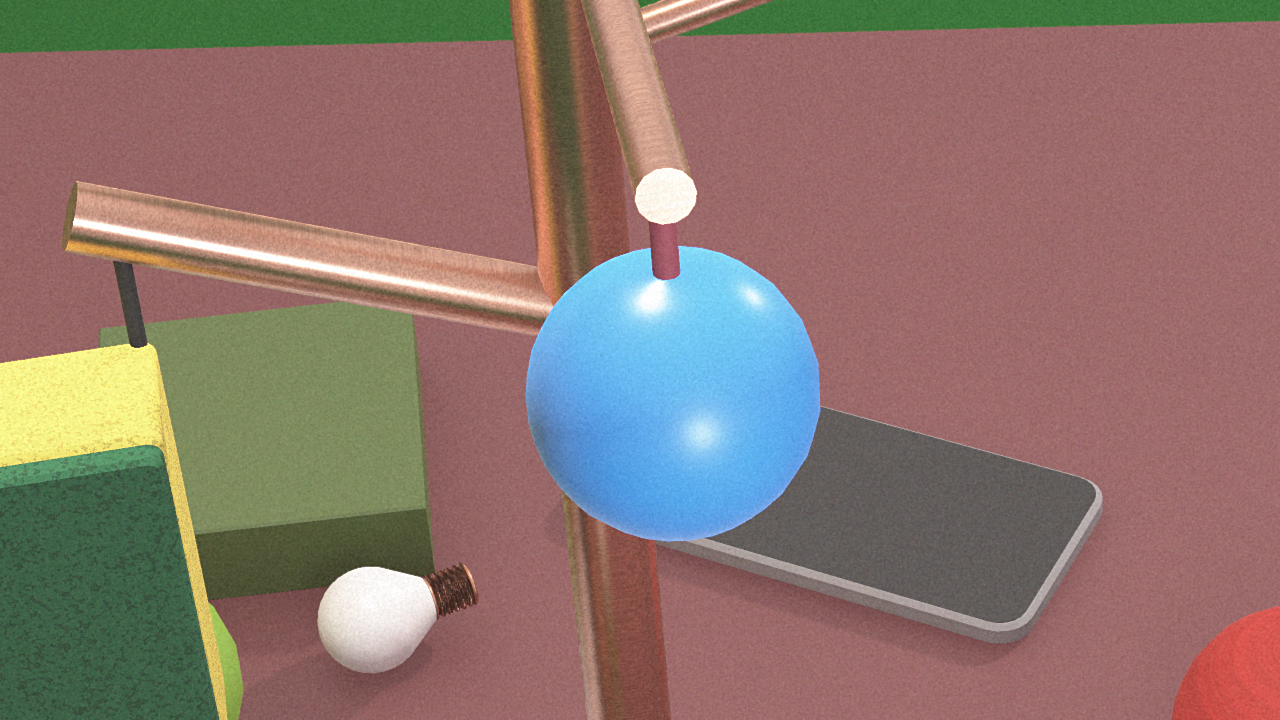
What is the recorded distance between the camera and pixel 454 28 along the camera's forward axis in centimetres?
304.0

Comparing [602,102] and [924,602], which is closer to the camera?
[602,102]

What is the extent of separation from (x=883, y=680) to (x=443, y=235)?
0.271 m

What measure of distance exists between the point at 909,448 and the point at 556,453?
2.146ft

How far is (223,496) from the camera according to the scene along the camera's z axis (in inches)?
42.93

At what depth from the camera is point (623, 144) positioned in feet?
1.519

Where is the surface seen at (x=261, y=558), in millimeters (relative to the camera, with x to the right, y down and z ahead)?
(-116, 61, 1087)

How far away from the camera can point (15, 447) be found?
2.194 ft

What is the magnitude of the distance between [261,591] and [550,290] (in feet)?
1.400

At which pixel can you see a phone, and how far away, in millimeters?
(917, 529), 1088 millimeters

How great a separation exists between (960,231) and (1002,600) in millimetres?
195

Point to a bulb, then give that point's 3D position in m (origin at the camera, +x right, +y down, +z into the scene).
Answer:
(388, 613), at (-0.074, 0.075, 1.047)

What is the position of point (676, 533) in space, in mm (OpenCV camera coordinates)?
(5, 23, 473)

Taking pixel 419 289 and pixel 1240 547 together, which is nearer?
pixel 419 289

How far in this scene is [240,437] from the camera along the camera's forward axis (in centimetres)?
111.2

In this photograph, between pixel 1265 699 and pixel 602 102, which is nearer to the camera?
pixel 602 102

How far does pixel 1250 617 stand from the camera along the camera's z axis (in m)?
0.970

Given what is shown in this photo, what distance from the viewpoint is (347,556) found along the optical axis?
1.090 meters

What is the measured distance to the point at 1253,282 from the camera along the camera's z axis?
118.5 cm
